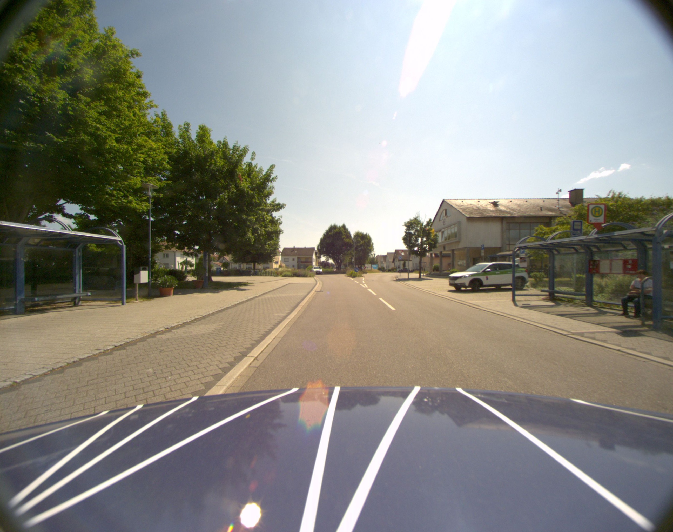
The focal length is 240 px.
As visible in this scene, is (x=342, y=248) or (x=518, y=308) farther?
(x=342, y=248)

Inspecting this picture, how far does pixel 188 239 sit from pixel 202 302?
5.35 metres

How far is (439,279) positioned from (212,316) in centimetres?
2183

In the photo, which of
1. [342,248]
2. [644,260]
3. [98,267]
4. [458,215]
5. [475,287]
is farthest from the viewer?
[342,248]

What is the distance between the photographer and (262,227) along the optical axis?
1810 cm

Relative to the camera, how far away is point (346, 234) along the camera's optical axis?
5061cm

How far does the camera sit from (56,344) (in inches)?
180

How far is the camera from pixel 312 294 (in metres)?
13.6

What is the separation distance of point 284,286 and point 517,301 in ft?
45.6

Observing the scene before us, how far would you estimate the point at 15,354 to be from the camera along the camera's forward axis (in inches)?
159

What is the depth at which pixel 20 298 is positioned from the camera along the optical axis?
6.55 metres

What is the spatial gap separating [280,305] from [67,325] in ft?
19.2

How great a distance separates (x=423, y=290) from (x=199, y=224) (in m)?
14.6

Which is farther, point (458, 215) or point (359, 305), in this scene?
point (458, 215)

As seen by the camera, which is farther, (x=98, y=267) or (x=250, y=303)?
(x=98, y=267)

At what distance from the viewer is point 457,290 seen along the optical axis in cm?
1468

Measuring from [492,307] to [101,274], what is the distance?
21.1 meters

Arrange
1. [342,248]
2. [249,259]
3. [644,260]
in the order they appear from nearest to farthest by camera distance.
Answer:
[644,260], [249,259], [342,248]

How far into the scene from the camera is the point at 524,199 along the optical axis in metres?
34.0

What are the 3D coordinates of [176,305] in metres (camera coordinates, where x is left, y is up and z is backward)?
(6.16, -1.41, -9.06)

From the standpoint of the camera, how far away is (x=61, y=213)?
38.2 feet

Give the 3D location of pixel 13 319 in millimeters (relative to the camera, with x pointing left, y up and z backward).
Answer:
(8869, -1400, -6452)

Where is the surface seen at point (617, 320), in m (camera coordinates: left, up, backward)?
(-7.76, -1.45, -6.57)
